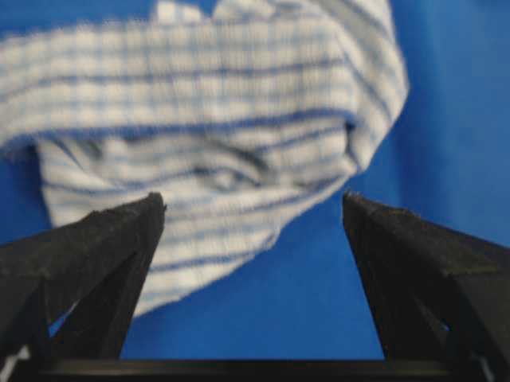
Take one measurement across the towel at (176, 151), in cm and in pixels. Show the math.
Real span: about 19.0 cm
Edge pixels: (42, 182), (405, 99)
Span in the image = sqrt((405 - 42)^2 + (182 - 99)^2) = 372 px
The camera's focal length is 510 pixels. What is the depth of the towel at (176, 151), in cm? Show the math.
Depth = focal length * real span / span in the image = 510 * 19.0 / 372 = 26.0 cm
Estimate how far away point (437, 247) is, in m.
0.107
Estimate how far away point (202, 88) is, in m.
0.253
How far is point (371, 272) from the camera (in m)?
0.139
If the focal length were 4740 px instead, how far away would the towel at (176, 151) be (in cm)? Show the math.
Depth = focal length * real span / span in the image = 4740 * 19.0 / 372 = 242.1 cm
